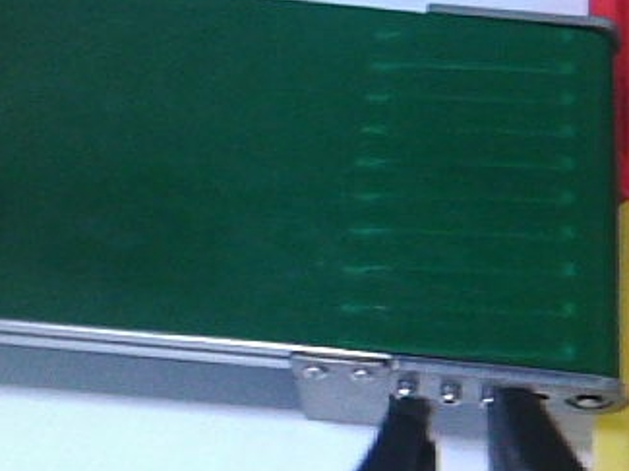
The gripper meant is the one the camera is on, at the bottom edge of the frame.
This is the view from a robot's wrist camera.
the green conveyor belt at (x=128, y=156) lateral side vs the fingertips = Left.
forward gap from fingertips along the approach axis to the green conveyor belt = 231 millimetres.
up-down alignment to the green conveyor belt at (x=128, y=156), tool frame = 33 millimetres down.
